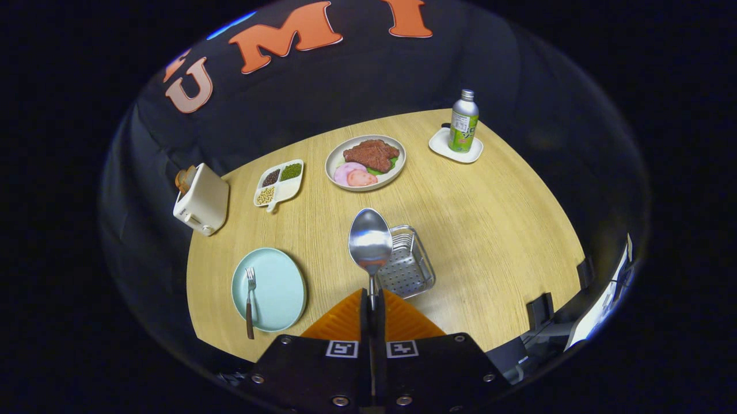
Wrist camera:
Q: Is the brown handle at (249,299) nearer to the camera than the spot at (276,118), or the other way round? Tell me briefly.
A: The brown handle at (249,299), I think.
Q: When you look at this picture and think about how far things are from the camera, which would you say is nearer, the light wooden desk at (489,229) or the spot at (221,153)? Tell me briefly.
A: The light wooden desk at (489,229), by the look of it.
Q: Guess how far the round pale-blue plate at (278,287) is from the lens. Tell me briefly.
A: Around 32.3 centimeters.
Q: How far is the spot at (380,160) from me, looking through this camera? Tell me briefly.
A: Approximately 43.7 centimeters.
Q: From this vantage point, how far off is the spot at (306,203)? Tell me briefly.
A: Estimated at 44.5 centimeters.
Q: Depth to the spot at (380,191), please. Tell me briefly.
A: Roughly 41.7 centimeters.
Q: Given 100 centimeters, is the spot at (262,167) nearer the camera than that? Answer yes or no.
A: yes
